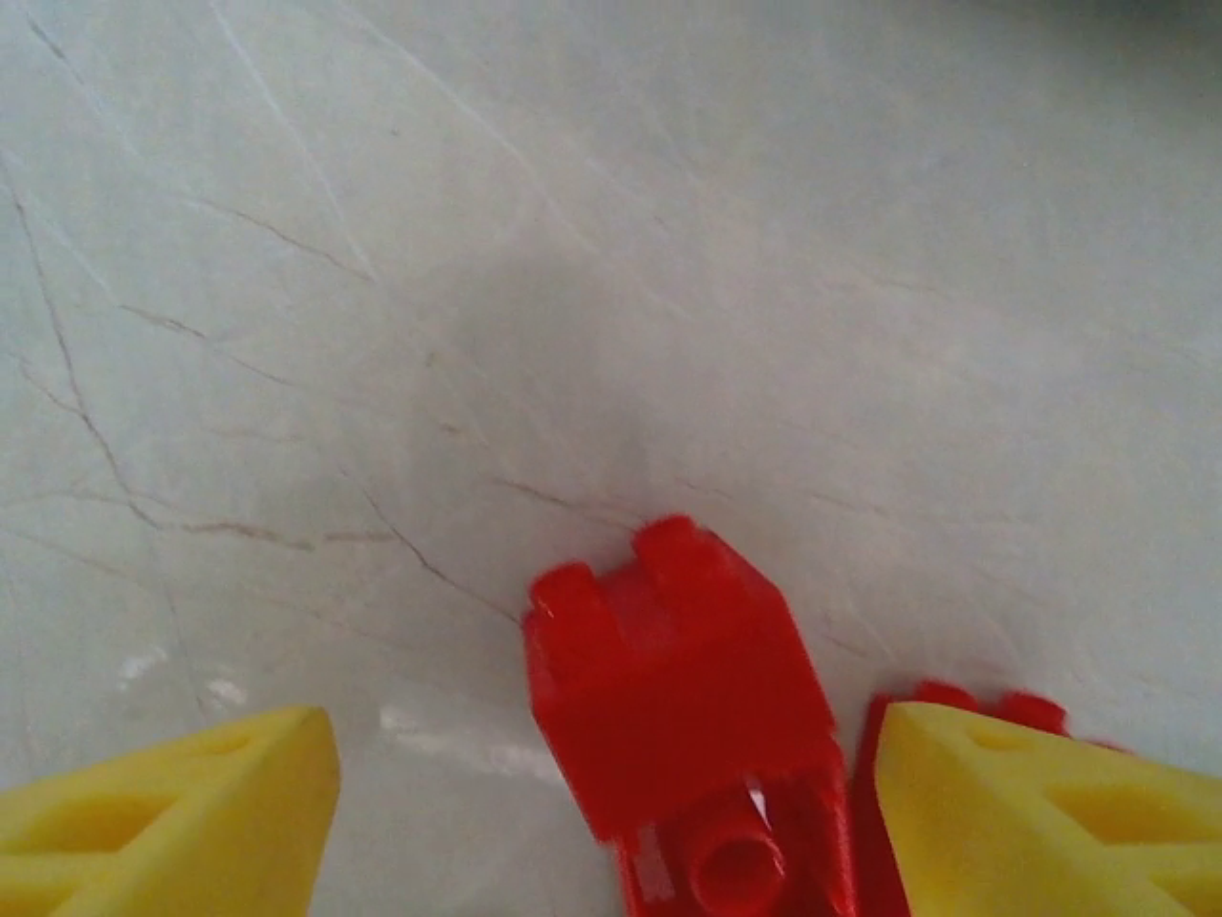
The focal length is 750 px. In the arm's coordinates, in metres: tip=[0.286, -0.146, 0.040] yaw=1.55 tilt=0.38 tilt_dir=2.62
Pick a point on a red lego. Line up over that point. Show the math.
Red lego: pixel (659, 669)
Going straight down, the gripper lands at: (606, 744)
Error right in the image: about 0.005 m
Error up in the image: about 0.013 m
Image right, in the arm's axes = (cos(yaw), sin(yaw)) = (cos(1.55), sin(1.55)) = (0.021, 1.000)
Image up, in the arm's axes = (-sin(yaw), cos(yaw)) = (-1.000, 0.021)
Move = error right * image right + error up * image up = 0.005 * (0.021, 1.000) + 0.013 * (-1.000, 0.021) = (-0.013, 0.005) m
Goal = tip + move = (0.286, -0.146) + (-0.013, 0.005) = (0.273, -0.141) m
Distance to move = sqrt((-0.013)^2 + 0.005^2) = 0.014 m
Lined up before moving (within 0.02 m)? 0.014 < 0.02, so yes
